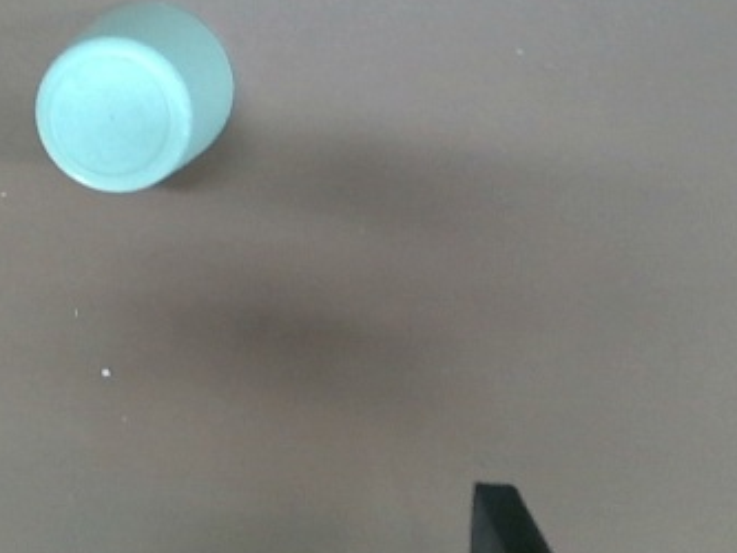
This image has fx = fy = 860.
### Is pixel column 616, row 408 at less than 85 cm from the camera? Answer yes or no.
Yes

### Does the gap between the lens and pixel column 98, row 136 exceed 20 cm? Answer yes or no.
Yes

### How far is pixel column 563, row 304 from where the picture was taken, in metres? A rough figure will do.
Approximately 0.42 m

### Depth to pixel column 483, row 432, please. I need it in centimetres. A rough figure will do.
Approximately 44 cm

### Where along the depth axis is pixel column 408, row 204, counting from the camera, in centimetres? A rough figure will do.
Approximately 40 cm

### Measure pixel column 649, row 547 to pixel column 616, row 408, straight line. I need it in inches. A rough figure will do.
Approximately 3 in

